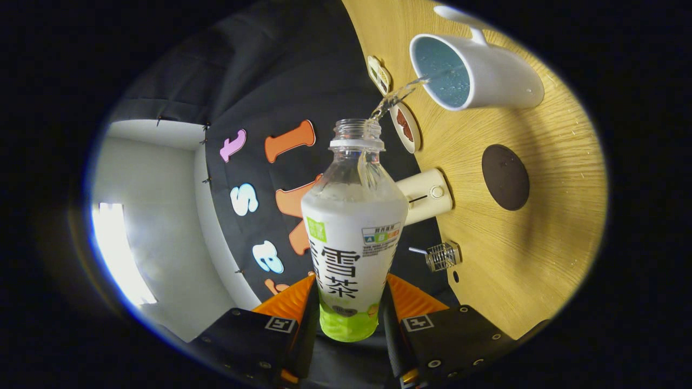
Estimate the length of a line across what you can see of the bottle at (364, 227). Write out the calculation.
Physical size ≈ 5.1 cm
Endpoints: (308, 237), (405, 221)
Size in the image = √((405 - 308)² + (237 - 221)²) = 98 px
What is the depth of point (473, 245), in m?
0.348
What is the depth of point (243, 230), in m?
0.937
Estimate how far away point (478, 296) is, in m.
0.323
